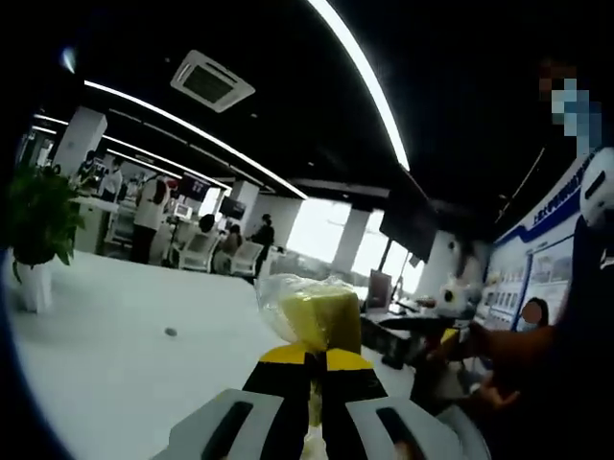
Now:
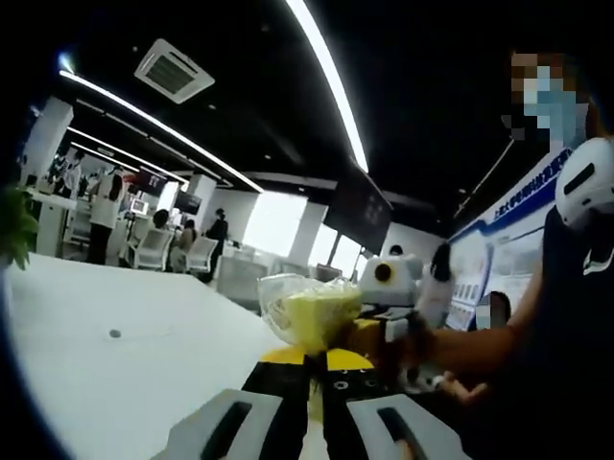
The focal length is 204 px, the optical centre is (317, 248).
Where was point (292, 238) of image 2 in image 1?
[336, 244]
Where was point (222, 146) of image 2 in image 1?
[264, 153]
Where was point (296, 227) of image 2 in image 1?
[341, 233]
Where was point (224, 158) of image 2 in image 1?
[266, 165]
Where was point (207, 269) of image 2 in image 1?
[252, 273]
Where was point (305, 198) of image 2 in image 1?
[349, 205]
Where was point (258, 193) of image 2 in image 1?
[302, 199]
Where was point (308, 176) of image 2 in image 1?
[352, 183]
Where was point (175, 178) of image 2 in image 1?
[217, 184]
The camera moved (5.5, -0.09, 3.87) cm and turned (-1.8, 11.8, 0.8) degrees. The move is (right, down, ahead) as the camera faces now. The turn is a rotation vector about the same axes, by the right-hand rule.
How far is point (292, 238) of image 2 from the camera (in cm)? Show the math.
Match in image 1: (336, 244)
Lens distortion: small
With the camera's turn undone = (336, 244) rotated by (1.8, -11.8, -0.8) degrees = (294, 238)
Parallax in x = 294 - 292 = 2 px, too small to triangulate
Depth by eye: about 498.8 cm
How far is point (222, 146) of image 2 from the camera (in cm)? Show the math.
Match in image 1: (264, 153)
Lens distortion: too large to triangulate
Depth by eye: about 340.8 cm
